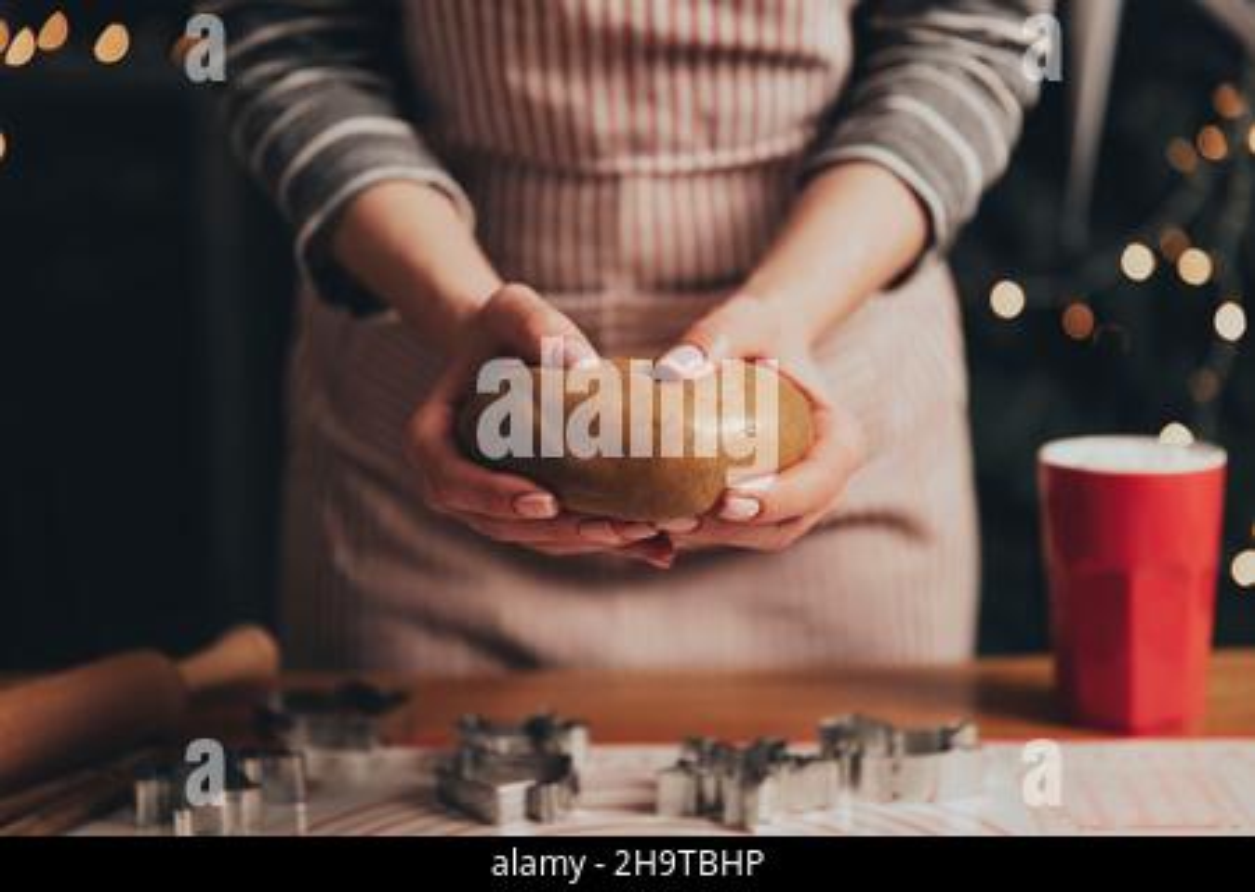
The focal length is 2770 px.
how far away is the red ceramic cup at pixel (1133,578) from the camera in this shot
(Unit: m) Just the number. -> 1.16
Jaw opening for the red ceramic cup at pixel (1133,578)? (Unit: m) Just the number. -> 0.07
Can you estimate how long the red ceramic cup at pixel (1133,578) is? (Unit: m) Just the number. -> 0.12
